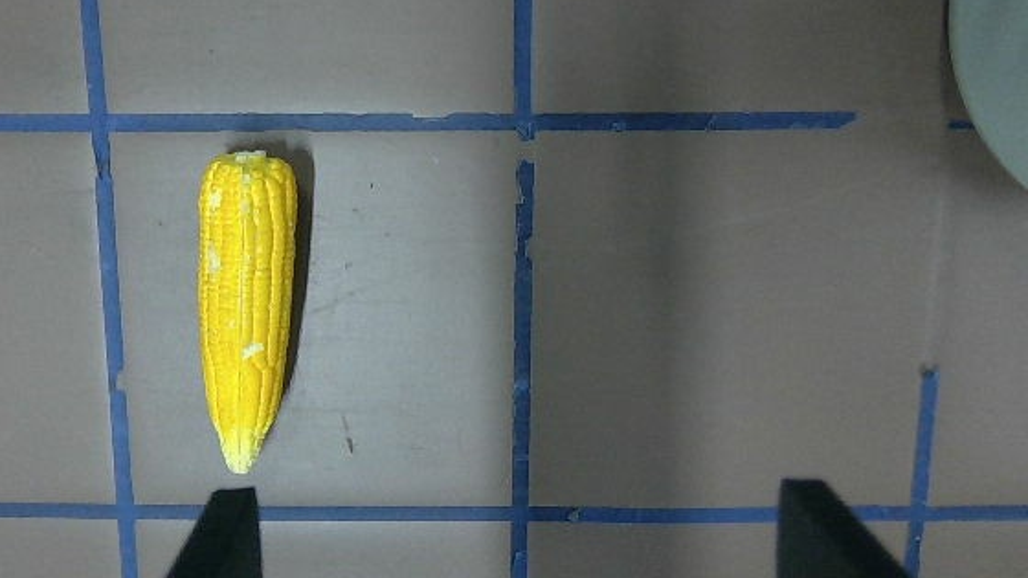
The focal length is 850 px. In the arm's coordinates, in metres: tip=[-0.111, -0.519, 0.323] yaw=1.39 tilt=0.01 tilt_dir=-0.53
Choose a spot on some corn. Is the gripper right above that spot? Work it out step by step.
Corn: at (250, 188)
Spot straight below the gripper: (474, 229)
Offset right in the image ≈ -0.114 m
Offset up in the image ≈ 0.031 m
Image right, in the arm's axes = (cos(yaw), sin(yaw)) = (cos(1.39), sin(1.39)) = (0.180, 0.984)
Image up, in the arm's axes = (-sin(yaw), cos(yaw)) = (-0.984, 0.180)
Move = offset right · image right + offset up · image up = -0.114 · (0.180, 0.984) + 0.031 · (-0.984, 0.180) = (-0.051, -0.107) m
Target = tip + move = (-0.111, -0.519) + (-0.051, -0.107) = (-0.162, -0.626) m
Distance to move = √((-0.051)² + (-0.107)²) = 0.119 m
Lined up (within 0.02 m)? 0.119 ≥ 0.02, so no
